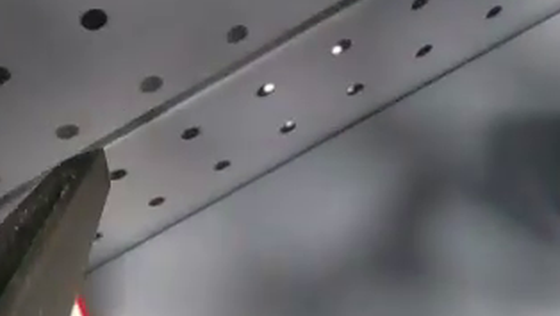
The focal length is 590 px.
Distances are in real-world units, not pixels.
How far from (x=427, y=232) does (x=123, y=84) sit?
0.098 m

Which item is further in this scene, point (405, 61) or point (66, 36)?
point (405, 61)

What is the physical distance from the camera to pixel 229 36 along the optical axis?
14.8 centimetres

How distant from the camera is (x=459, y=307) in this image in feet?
0.550

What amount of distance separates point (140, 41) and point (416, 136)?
9.5 centimetres

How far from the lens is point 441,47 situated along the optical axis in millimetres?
184

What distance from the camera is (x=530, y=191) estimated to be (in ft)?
0.574

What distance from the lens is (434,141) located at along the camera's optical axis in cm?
18.7

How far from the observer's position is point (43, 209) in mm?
106

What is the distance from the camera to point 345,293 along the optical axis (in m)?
0.178

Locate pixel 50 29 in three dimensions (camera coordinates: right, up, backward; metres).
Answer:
(-0.048, 0.027, -0.125)

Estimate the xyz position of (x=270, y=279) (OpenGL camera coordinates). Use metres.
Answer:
(-0.003, -0.039, -0.185)

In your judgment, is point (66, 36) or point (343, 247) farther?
point (343, 247)

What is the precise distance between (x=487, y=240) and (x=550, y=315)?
2.7 cm

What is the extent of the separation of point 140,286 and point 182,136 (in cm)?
5.9

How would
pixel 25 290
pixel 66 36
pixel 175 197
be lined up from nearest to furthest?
1. pixel 25 290
2. pixel 66 36
3. pixel 175 197

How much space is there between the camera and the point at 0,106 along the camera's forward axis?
0.135 m

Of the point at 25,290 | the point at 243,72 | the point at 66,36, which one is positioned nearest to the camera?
the point at 25,290

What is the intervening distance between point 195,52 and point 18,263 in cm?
7.1

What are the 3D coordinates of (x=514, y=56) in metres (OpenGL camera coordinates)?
(0.076, 0.032, -0.190)

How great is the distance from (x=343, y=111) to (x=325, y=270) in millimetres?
51

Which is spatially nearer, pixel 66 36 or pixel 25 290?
pixel 25 290

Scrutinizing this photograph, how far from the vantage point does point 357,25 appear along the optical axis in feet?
0.524
